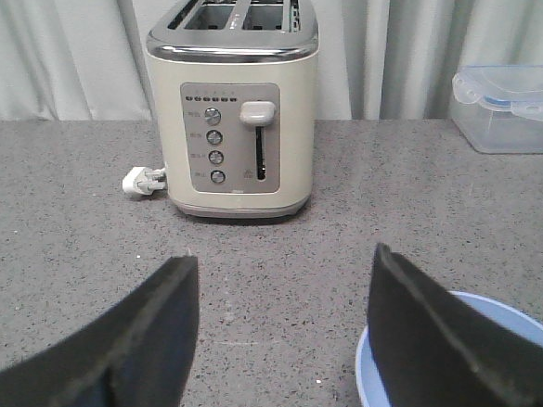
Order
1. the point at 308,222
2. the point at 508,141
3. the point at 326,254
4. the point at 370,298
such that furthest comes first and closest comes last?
1. the point at 508,141
2. the point at 308,222
3. the point at 326,254
4. the point at 370,298

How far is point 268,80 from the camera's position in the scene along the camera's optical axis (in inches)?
14.49

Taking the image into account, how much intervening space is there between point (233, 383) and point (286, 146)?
199 millimetres

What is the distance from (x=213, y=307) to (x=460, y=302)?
1.021 ft

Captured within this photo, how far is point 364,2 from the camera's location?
587 mm

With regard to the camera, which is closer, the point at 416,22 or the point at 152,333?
the point at 152,333

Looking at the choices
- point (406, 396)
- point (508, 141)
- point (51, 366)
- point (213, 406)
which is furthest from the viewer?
point (508, 141)

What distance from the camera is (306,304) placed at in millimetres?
382

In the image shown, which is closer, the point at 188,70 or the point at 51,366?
the point at 51,366

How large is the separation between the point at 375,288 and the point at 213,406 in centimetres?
23.9

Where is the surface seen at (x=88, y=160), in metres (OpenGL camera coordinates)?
(-0.229, 0.054, -0.578)

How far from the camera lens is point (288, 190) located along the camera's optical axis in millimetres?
440

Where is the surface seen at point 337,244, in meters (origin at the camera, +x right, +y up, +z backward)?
(0.064, -0.039, -0.441)

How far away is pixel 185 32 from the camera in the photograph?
0.389m

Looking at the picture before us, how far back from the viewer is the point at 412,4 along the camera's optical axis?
59.9cm

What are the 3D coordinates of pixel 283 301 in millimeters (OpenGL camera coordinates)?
(10, -82, -385)

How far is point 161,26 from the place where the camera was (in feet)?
1.339

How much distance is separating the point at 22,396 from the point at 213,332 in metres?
0.308

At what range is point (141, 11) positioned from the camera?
583 millimetres

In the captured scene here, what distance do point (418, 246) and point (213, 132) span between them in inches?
8.74

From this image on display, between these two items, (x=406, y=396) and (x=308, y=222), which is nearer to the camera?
(x=406, y=396)

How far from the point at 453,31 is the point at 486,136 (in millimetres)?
173

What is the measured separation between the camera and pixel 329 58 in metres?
0.620
